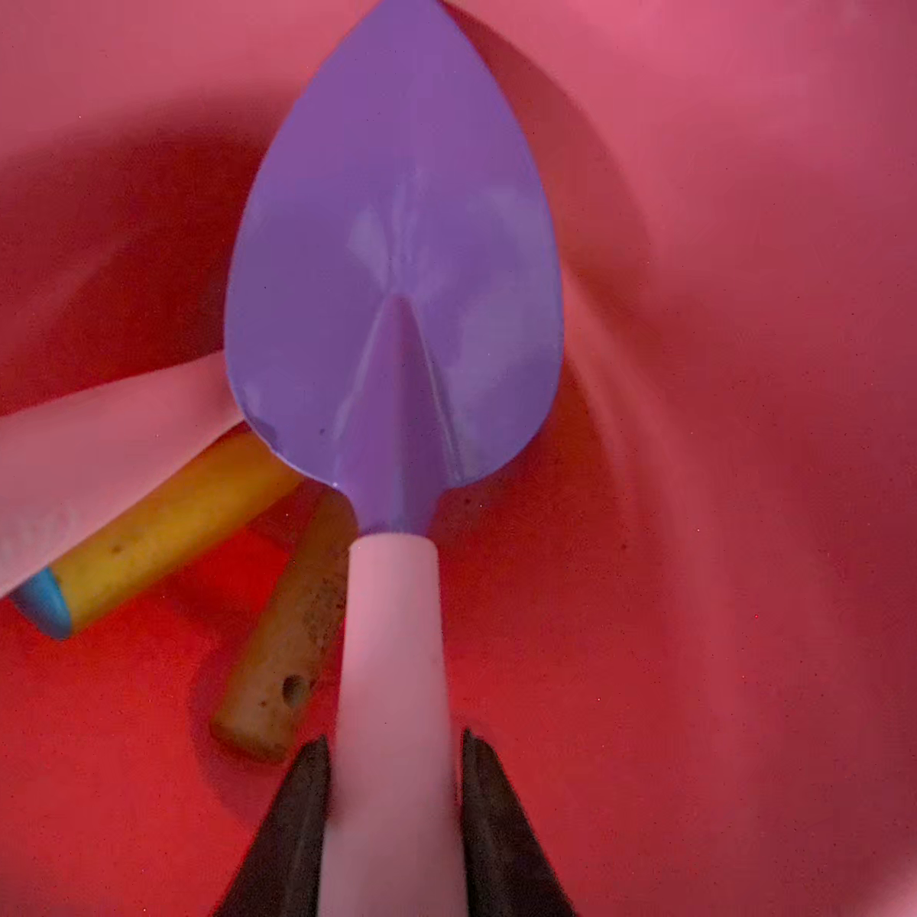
Query: If the robot picked up the purple trowel at x=395, y=272, which horizontal direction would it need to carry it to reach the bucket at x=889, y=326?
Options: left | right
Result: right
Query: Does a 2 centimeters forward stroke of the gripper carry the fingertips past the purple trowel at x=395, y=272?
Options: Yes | No
Result: No
Query: Which vertical direction in the image leads the gripper toward the bucket at x=889, y=326?
Options: down | up
Result: up
